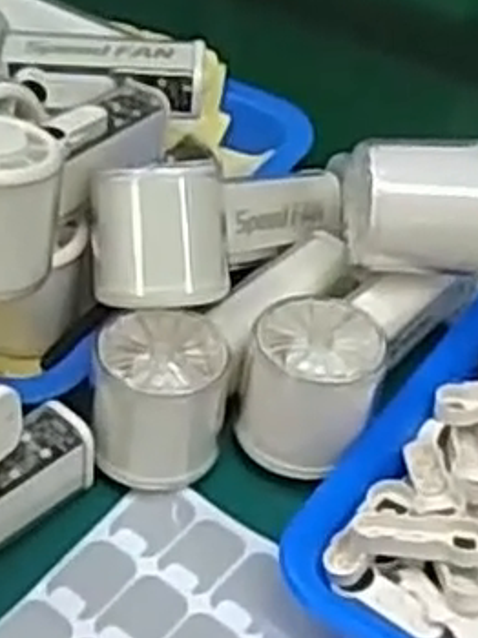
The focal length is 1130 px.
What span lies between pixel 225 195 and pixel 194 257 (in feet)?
0.128

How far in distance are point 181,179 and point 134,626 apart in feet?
0.603

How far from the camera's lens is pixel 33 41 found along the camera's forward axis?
56.1cm

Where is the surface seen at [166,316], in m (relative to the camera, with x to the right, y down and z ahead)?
(-0.030, -0.001, 0.473)

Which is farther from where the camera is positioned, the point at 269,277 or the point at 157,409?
the point at 269,277

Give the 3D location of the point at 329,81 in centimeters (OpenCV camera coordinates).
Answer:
(8.2, -22.0, 106.8)

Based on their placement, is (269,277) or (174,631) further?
(269,277)

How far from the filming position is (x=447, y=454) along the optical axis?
1.551 ft

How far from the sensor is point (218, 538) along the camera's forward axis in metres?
0.457

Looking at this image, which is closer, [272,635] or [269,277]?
[272,635]

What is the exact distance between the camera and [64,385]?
46.7 cm

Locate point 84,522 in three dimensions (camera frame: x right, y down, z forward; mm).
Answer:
(-64, 85, 463)

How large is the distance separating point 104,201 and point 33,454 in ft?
0.368

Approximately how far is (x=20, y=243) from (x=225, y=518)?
0.141 metres

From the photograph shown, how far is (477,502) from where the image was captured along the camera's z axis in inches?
18.01

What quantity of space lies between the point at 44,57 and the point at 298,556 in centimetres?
27.9

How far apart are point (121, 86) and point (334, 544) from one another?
9.71 inches

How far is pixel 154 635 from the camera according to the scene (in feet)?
1.396

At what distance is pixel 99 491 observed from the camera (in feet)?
1.554

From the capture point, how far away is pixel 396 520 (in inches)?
17.15

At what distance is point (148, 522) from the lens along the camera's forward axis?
46.4 centimetres
